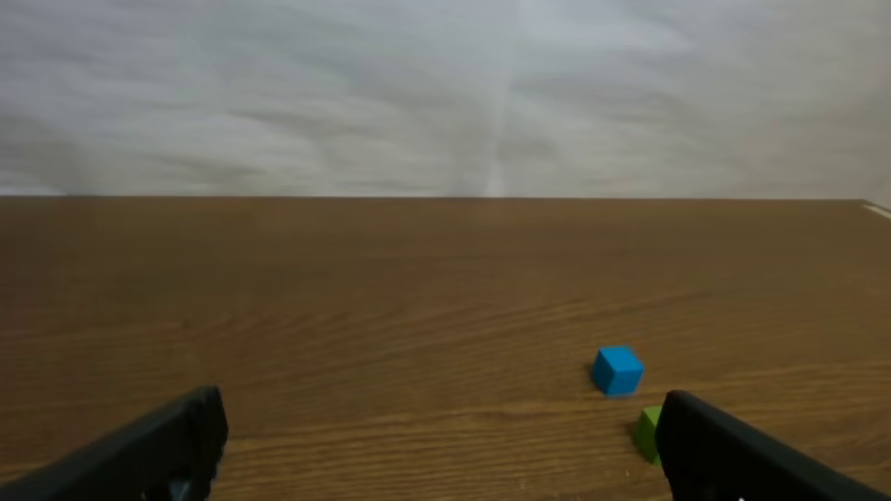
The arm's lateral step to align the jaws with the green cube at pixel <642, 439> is 13 cm right.
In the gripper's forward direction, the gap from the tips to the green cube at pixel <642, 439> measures 16 cm.
